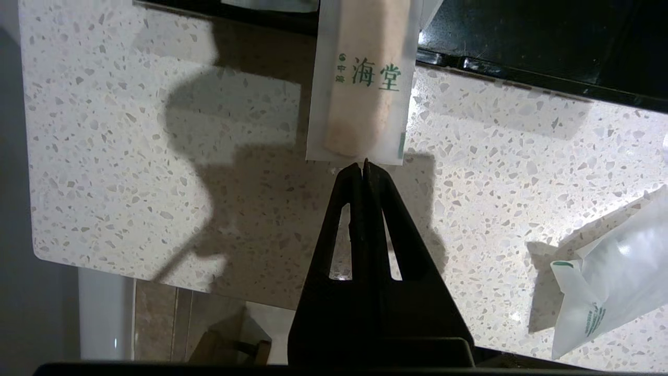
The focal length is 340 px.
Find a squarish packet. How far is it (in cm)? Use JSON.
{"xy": [610, 276], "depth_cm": 15.7}
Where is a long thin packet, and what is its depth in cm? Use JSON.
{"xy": [362, 78], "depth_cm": 11.6}
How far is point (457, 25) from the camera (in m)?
0.149
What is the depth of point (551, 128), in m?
0.168
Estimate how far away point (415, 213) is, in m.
0.182
